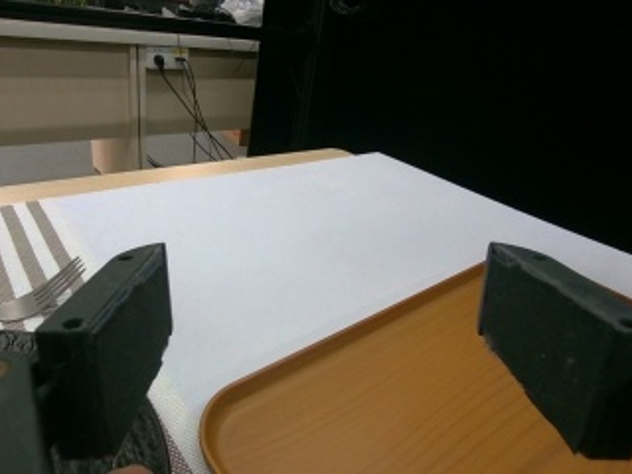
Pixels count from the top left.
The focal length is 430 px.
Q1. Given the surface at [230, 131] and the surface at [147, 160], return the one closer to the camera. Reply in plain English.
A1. Comparing the surface at [230, 131] and the surface at [147, 160], the smaller distance from the camera belongs to the surface at [147, 160].

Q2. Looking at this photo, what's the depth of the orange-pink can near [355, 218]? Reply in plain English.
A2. This image doesn't seem to have an orange-pink can in it.

